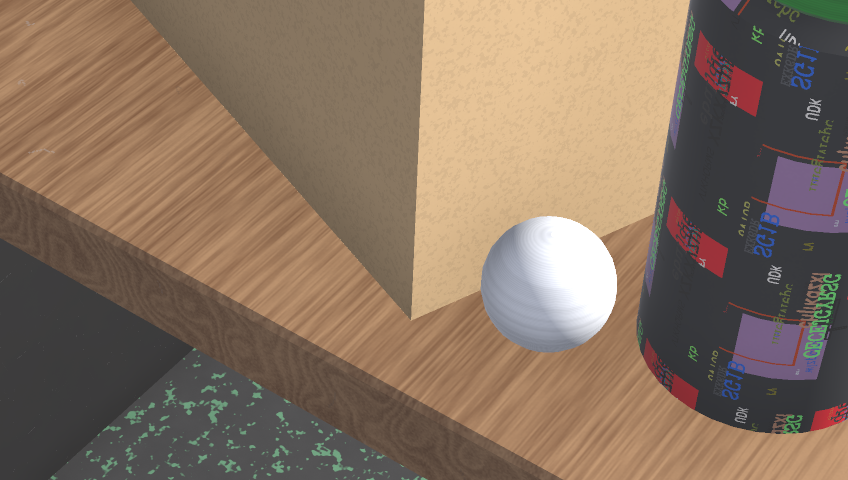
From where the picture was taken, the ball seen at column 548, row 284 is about 0.478 meters away.
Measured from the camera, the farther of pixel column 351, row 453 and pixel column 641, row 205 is pixel column 351, row 453.
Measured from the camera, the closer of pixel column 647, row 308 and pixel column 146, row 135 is pixel column 647, row 308.
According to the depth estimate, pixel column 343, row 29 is 0.480 meters from the camera.
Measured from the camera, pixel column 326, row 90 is 0.504 meters away.
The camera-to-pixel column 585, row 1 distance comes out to 0.468 meters.
